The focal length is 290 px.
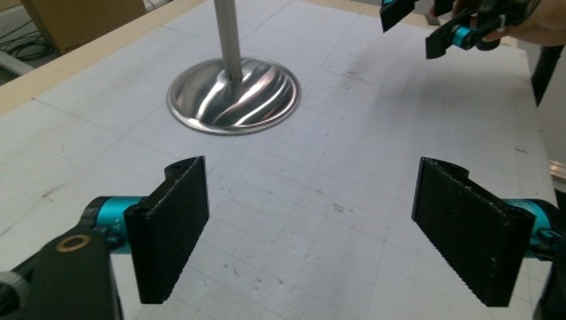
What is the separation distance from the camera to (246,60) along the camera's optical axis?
36.2 centimetres

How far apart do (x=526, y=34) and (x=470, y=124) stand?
0.341 ft

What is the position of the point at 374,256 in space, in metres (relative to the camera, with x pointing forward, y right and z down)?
(0.205, 0.065, 0.069)

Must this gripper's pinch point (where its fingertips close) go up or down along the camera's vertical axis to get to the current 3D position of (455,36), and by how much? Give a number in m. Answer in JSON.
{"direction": "up", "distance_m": 0.110}

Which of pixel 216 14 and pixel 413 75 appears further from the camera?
pixel 413 75

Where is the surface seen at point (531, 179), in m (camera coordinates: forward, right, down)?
(0.258, 0.223, 0.017)

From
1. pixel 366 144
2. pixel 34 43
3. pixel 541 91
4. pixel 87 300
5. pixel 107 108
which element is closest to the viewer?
pixel 87 300

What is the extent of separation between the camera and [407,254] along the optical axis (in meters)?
0.21

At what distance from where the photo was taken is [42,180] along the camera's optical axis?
0.785ft

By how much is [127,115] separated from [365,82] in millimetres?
270

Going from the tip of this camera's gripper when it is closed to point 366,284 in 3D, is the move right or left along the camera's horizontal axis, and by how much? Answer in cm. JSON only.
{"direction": "right", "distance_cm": 4.6}

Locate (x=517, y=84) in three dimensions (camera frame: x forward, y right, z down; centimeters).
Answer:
(36.0, 29.3, -9.5)

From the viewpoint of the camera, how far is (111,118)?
0.962ft

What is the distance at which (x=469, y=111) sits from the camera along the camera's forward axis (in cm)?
32.0

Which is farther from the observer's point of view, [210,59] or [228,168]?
[210,59]

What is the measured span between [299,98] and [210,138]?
110mm

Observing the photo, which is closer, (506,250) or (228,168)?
(506,250)

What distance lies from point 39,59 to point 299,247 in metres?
1.90

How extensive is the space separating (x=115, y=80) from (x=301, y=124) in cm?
22.5

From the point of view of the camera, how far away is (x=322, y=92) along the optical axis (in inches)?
13.13

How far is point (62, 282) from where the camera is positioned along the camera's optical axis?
0.165 feet

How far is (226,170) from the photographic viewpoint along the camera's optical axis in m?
0.25

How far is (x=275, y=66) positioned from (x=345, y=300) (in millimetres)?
272

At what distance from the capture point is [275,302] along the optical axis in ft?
0.60

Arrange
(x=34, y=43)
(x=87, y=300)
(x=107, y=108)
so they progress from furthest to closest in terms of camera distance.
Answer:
(x=34, y=43) > (x=107, y=108) > (x=87, y=300)

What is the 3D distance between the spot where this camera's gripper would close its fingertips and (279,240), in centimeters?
11.1

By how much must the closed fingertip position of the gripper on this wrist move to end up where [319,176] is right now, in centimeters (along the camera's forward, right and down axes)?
(13.8, 2.2, 0.7)
